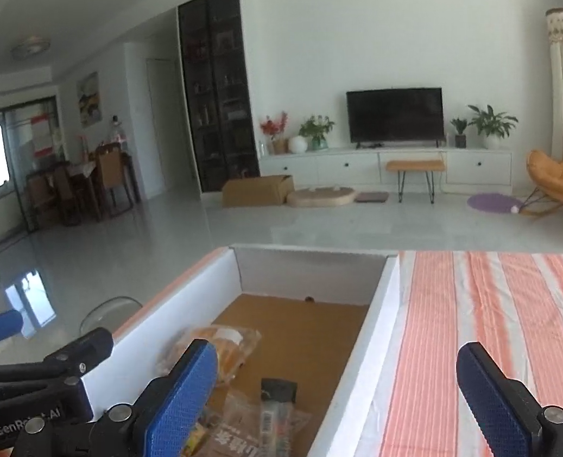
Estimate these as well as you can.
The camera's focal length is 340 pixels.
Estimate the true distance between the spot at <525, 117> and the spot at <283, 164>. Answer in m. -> 2.359 meters
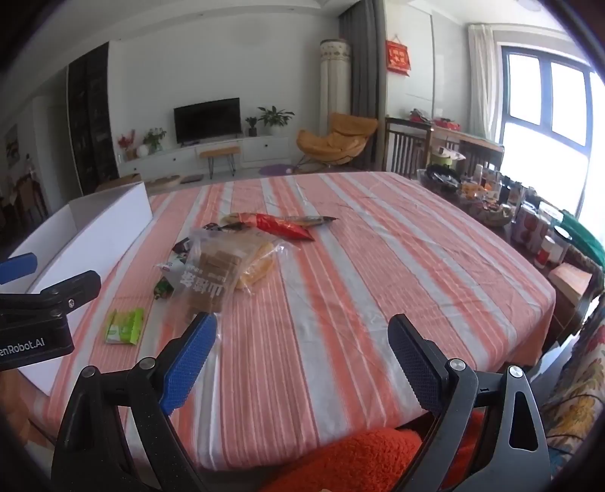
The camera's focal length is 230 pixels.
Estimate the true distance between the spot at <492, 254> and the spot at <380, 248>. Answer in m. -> 0.265 meters
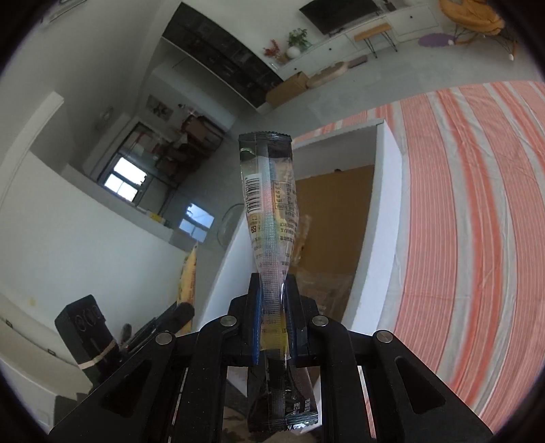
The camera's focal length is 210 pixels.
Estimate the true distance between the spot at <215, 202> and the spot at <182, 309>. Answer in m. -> 2.570 meters
